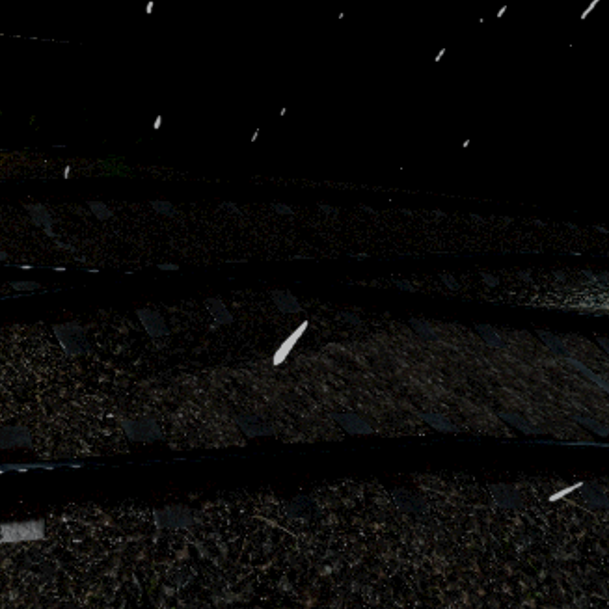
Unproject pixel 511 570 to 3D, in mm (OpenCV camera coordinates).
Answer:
(1084, 1459, 3601)

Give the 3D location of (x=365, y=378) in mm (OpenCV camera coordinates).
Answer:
(431, 576, 4843)

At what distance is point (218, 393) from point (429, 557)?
1554 millimetres

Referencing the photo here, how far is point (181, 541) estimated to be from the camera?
285 centimetres

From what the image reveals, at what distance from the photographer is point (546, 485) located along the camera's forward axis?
434cm

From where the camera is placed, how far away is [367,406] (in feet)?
14.7

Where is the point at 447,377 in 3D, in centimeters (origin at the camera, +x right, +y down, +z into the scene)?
(113, 60, 532)

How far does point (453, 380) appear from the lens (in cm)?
530

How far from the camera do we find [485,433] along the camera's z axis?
469cm

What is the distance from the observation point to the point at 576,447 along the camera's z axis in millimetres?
4481

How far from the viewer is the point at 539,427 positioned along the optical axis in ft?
16.5

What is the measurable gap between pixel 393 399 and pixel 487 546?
1.28m

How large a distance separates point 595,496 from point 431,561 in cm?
157

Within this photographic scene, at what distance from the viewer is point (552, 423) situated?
5.17m

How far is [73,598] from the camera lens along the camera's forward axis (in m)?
2.42

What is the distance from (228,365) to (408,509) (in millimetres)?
1523
